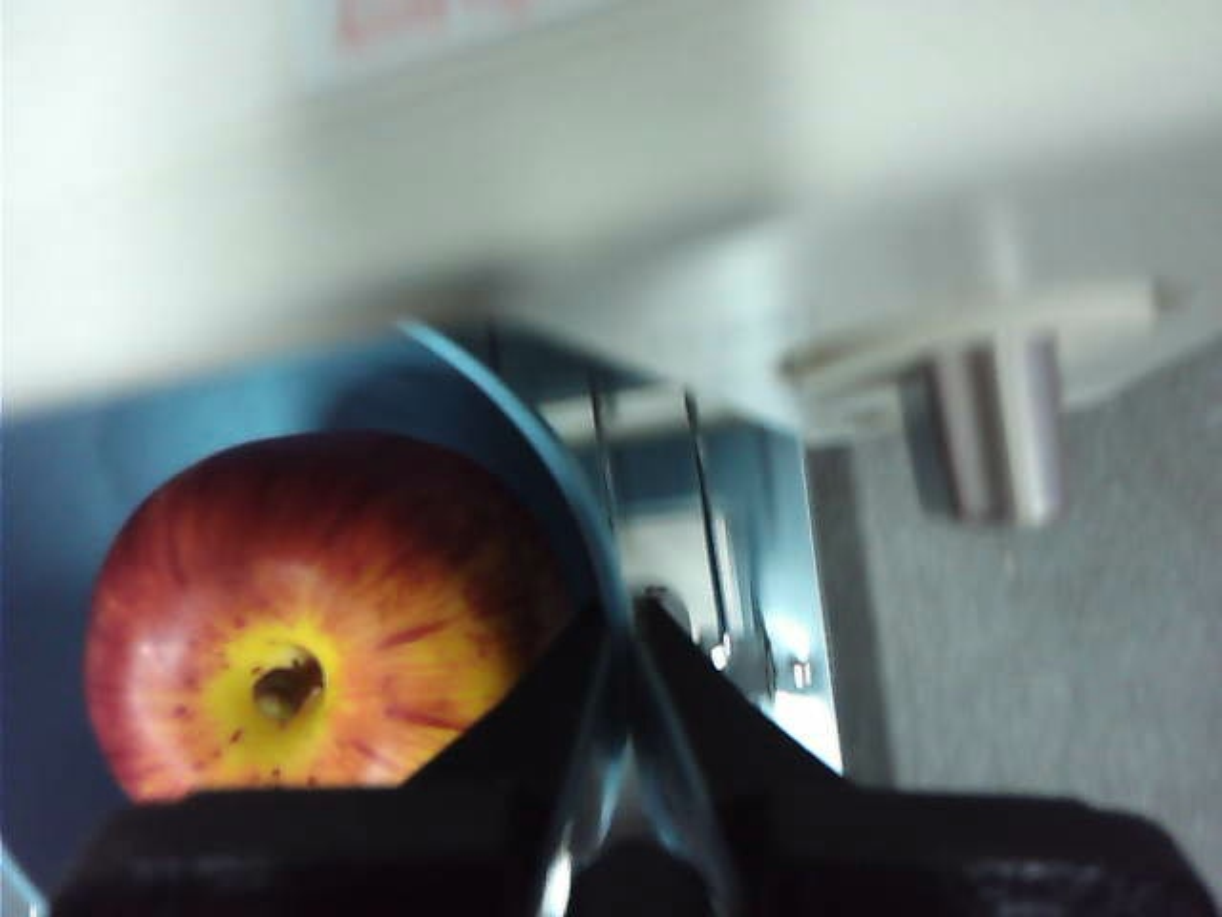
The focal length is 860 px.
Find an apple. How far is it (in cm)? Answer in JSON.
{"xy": [319, 602], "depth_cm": 12.0}
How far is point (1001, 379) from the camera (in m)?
0.077
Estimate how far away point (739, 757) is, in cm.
8.5
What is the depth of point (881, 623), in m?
0.238
